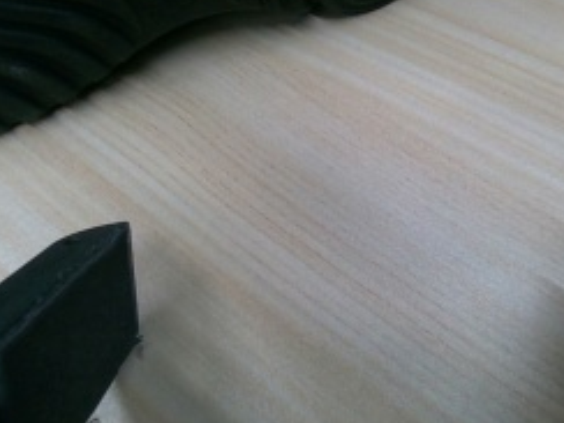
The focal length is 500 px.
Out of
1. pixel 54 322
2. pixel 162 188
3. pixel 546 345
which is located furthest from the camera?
pixel 162 188

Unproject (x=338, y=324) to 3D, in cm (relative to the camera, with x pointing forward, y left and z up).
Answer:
(10.2, -1.2, -2.3)

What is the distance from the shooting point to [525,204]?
0.110m

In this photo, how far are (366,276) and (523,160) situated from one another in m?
0.048

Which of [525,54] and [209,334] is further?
[525,54]

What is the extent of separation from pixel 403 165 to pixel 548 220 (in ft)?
0.113

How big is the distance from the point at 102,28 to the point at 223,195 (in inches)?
1.77

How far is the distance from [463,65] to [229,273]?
0.264 ft

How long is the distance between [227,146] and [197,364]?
0.166ft

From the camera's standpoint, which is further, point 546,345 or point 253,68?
point 253,68

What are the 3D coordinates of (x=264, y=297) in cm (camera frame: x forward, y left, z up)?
(10.5, 0.3, -1.8)

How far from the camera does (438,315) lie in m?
0.101

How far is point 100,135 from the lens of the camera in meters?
0.125

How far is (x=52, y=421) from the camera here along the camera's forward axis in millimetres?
64

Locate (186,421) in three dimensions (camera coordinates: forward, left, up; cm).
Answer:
(9.6, 1.8, -3.9)

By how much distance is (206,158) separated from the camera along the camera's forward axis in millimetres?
121

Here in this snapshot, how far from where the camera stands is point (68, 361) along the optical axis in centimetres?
6.6

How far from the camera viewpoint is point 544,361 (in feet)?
0.313

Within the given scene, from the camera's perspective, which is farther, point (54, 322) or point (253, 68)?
point (253, 68)

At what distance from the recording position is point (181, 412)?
96 mm

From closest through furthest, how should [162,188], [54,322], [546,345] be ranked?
[54,322] < [546,345] < [162,188]

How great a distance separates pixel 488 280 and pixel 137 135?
0.088 metres

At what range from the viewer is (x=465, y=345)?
0.321 ft
